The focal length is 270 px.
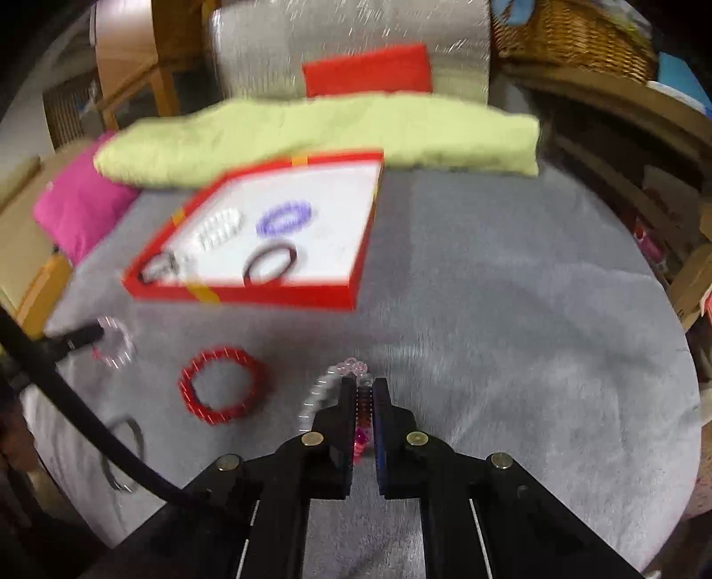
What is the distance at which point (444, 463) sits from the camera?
6.5 centimetres

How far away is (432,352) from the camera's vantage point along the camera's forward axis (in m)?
0.166

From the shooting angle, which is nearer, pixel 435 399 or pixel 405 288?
pixel 435 399

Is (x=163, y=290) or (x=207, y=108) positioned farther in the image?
(x=207, y=108)

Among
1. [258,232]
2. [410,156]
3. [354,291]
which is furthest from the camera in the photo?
[410,156]

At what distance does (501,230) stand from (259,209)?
27.8cm

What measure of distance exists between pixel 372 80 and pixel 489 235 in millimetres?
727

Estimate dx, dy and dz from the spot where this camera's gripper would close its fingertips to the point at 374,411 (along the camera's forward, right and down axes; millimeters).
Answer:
(-34, 4, -1)

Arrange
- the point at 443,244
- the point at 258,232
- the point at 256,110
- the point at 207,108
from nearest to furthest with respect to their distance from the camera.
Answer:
the point at 443,244
the point at 258,232
the point at 256,110
the point at 207,108

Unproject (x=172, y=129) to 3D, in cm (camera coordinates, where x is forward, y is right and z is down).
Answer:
(38.1, -40.7, -39.9)

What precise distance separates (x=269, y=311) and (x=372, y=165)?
0.264 meters

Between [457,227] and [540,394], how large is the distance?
0.592 ft

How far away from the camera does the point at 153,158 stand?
1.116 ft

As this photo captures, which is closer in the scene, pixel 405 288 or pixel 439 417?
pixel 439 417

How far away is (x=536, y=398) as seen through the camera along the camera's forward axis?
0.449 feet

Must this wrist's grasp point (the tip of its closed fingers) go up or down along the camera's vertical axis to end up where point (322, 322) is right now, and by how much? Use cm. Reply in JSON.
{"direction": "up", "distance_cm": 3.1}

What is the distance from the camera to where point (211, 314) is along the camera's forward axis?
203 millimetres

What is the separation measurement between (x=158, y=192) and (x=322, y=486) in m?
0.656

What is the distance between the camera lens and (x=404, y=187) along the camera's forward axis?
0.314 metres

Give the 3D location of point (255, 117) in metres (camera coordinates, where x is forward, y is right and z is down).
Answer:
(0.412, -0.210, -0.393)

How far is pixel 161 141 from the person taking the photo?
1.129ft

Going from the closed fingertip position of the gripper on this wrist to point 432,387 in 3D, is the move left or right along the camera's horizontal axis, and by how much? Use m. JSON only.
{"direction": "right", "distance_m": 0.040}

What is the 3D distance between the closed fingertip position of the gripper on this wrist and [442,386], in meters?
0.052

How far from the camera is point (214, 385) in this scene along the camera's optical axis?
0.161 metres

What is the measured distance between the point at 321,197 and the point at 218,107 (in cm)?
62.8

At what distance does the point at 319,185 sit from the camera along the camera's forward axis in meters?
0.322

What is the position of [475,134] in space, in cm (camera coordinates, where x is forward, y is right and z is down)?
(30.9, 16.7, -26.1)
